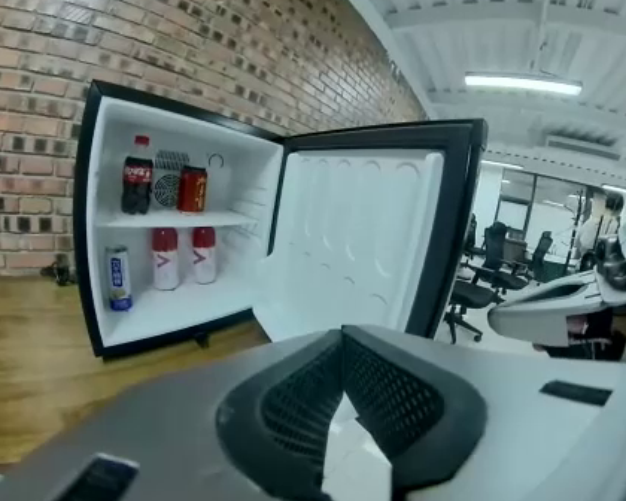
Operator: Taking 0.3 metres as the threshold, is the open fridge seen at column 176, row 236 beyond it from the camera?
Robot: yes
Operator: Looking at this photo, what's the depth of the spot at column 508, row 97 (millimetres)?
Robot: The spot at column 508, row 97 sits about 2032 millimetres away.
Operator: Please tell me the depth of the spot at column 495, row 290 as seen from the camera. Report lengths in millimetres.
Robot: Somewhere near 2551 millimetres.
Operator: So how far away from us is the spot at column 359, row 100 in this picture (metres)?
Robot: I'd estimate 1.44 metres.
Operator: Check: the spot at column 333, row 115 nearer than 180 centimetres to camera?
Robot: yes
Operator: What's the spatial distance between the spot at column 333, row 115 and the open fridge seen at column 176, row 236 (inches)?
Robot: ~49 inches
